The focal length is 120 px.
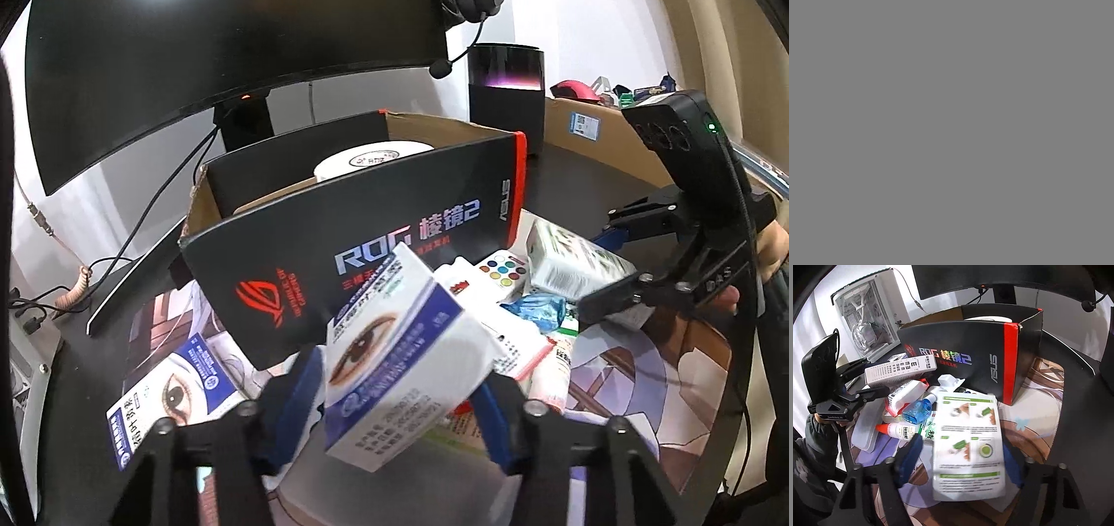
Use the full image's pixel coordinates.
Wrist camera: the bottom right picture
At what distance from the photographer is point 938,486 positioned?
0.079m

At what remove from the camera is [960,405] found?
117mm

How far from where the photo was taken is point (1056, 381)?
0.548 ft

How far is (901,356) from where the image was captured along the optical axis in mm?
287

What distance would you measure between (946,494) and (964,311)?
418 millimetres

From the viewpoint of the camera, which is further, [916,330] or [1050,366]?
[1050,366]

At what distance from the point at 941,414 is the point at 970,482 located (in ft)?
0.211

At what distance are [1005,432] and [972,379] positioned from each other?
8.1 cm

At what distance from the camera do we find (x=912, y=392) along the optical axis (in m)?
0.152

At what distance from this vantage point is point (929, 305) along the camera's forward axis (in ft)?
2.073

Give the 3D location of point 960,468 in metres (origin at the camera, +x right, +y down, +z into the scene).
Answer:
(0.001, 0.050, 0.085)

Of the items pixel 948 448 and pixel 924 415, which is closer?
pixel 948 448

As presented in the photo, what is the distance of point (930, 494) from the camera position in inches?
4.17

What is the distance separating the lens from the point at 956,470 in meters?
0.084

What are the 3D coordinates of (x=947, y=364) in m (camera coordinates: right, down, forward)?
(-0.018, -0.059, 0.177)

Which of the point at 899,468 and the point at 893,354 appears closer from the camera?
the point at 899,468

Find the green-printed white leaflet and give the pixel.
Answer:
[969, 445]

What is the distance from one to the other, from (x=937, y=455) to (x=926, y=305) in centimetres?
94.6
